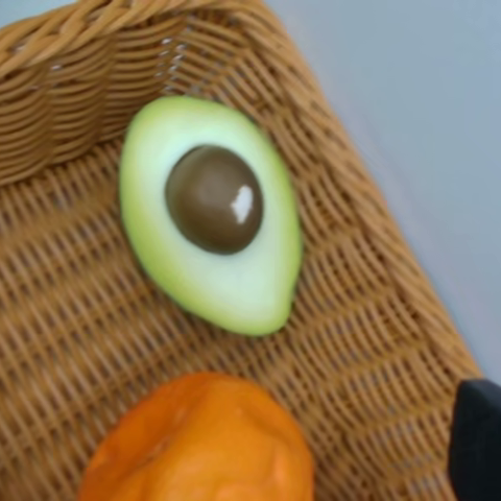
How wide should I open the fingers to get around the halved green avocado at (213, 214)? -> 6.0 centimeters.
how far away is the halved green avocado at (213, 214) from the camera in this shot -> 19.9 centimeters.
